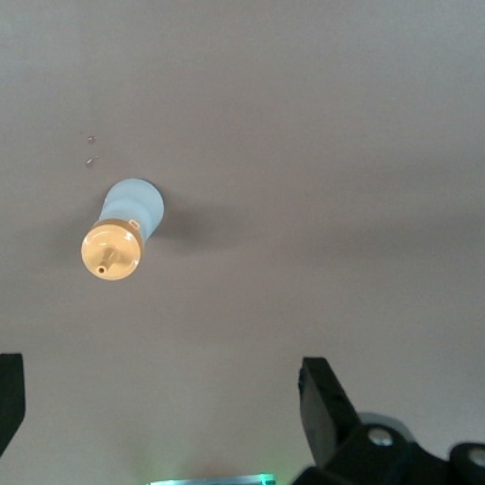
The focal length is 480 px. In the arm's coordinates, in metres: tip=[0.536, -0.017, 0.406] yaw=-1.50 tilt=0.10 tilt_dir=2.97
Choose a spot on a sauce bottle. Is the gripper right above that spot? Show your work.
Sauce bottle: at (121, 229)
Spot straight below the gripper: (193, 172)
Offset right in the picture ≈ -0.059 m
Offset up in the picture ≈ -0.024 m
Picture right, in the arm's axes = (cos(yaw), sin(yaw)) = (cos(-1.50), sin(-1.50)) = (0.071, -0.997)
Picture up, in the arm's axes = (-sin(yaw), cos(yaw)) = (0.997, 0.071)
Move = offset right × picture right + offset up × picture up = -0.059 × (0.071, -0.997) + (-0.024) × (0.997, 0.071) = (-0.028, 0.057) m
Target = tip + move = (0.536, -0.017) + (-0.028, 0.057) = (0.508, 0.040) m
Length of the move = √((-0.028)² + 0.057²) = 0.064 m
Lined up (within 0.02 m)? 0.064 ≥ 0.02, so no
